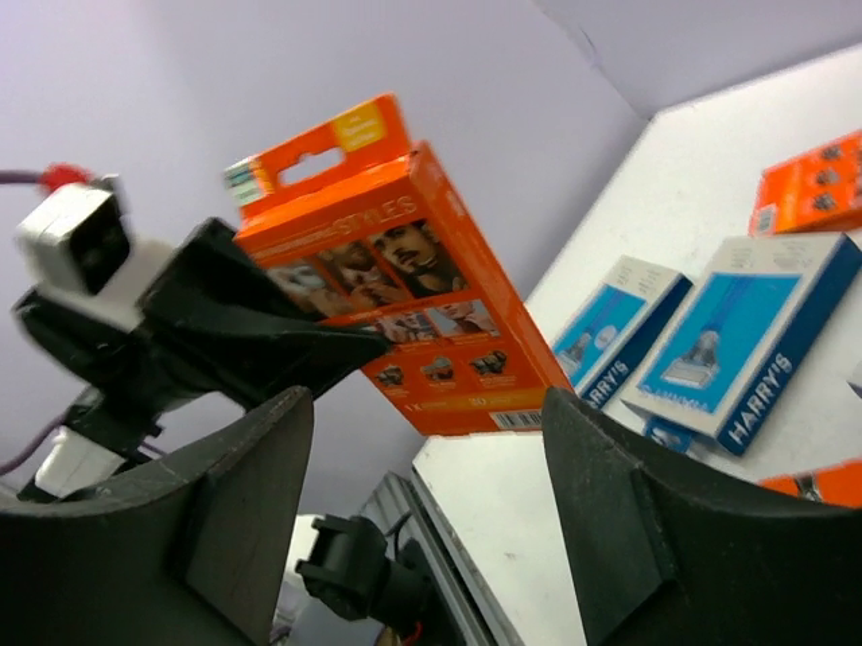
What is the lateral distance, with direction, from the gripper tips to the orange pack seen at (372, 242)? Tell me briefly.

From here, 2.0 centimeters left.

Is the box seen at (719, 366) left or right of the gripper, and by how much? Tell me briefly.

23.4 centimeters right.

